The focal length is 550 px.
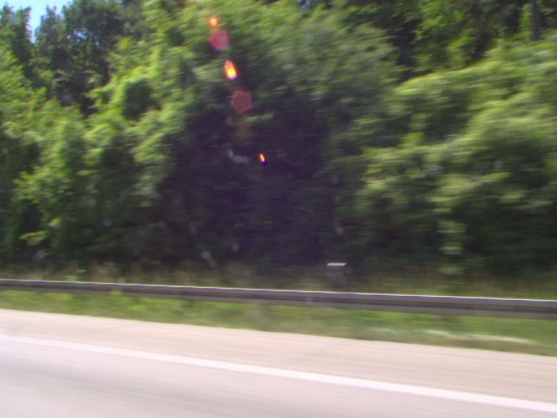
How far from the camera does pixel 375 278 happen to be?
46.3ft

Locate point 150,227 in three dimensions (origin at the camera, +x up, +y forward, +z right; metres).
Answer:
(-0.58, 17.59, -4.04)

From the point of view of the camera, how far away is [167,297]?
13023 mm

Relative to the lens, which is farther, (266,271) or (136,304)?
(266,271)

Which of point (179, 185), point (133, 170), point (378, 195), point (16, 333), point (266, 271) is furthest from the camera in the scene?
point (133, 170)

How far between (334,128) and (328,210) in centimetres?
254

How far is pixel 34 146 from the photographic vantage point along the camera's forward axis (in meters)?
24.1

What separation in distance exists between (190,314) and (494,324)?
6455 mm

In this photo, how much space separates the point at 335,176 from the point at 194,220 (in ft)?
16.1

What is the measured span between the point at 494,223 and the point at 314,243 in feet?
16.3

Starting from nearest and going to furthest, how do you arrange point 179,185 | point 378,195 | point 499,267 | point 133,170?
point 499,267, point 378,195, point 179,185, point 133,170

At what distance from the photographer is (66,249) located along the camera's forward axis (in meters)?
19.8

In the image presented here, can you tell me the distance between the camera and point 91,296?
14.7 meters

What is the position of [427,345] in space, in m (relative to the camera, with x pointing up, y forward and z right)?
(-2.19, 9.09, 2.49)

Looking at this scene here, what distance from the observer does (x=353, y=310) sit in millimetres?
10392

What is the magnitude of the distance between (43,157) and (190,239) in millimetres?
9828

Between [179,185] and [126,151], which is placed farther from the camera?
[126,151]

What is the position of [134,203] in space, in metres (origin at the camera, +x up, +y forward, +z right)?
(0.17, 18.34, -4.72)

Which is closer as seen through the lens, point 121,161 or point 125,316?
point 125,316

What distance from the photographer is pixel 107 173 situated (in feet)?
61.8

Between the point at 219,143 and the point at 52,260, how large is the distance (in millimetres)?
8965

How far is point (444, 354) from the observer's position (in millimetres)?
8305

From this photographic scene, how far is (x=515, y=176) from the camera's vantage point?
12773mm
